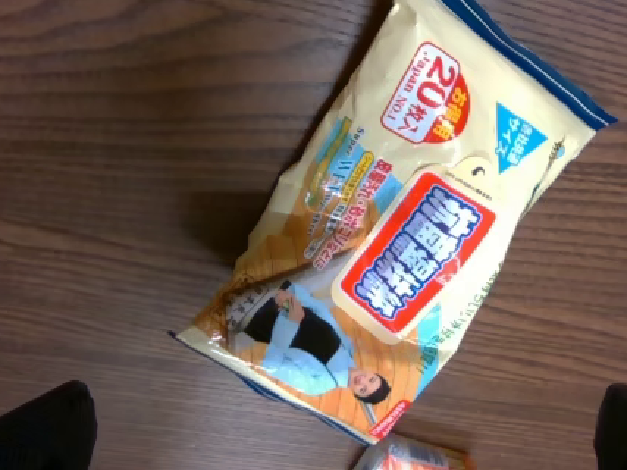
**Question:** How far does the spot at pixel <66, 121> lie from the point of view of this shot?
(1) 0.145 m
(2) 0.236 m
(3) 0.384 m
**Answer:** 2

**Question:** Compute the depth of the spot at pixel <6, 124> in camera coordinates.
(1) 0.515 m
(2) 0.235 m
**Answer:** 2

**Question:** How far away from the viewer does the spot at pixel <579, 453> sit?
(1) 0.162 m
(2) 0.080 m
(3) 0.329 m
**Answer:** 3

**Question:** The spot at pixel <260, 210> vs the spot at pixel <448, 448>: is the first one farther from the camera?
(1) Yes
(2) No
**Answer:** 2

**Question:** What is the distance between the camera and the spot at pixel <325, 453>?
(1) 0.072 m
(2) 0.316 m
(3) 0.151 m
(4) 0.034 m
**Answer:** 2

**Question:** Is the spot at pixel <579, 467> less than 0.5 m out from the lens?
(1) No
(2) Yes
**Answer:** 2

